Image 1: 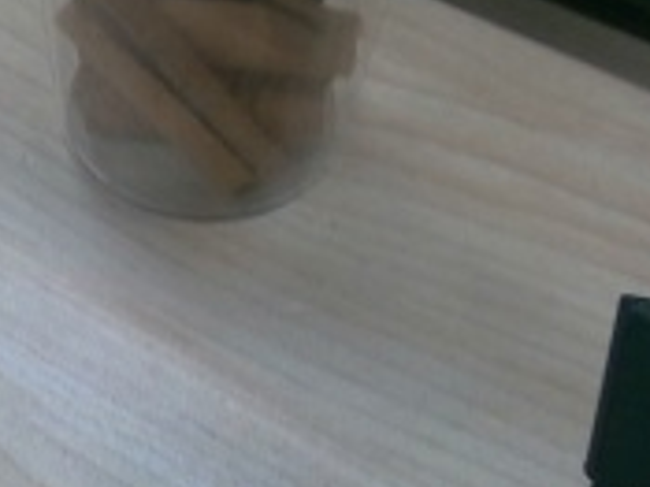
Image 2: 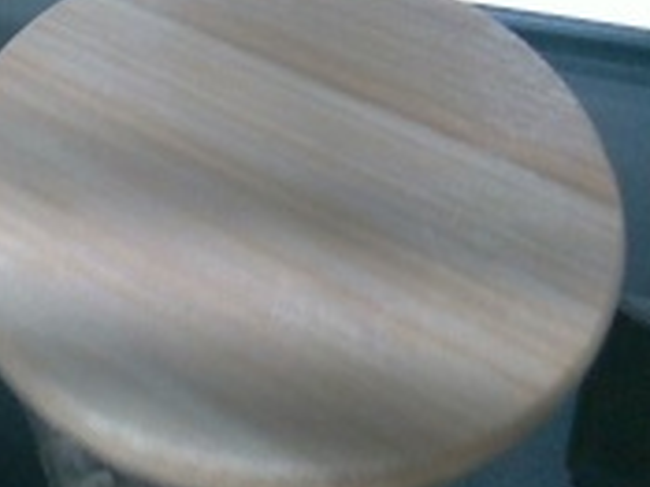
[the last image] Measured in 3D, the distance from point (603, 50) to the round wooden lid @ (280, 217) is 170 mm.
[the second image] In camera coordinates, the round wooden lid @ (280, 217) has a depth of 77 mm.
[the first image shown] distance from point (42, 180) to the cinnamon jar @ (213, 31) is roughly 53 mm
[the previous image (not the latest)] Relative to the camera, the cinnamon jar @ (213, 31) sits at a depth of 122 mm.
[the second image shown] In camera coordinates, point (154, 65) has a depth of 86 mm.
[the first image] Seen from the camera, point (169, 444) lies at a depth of 132 mm.
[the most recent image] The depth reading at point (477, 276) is 77 mm.
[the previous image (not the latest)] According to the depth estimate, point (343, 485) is 135 mm from the camera.
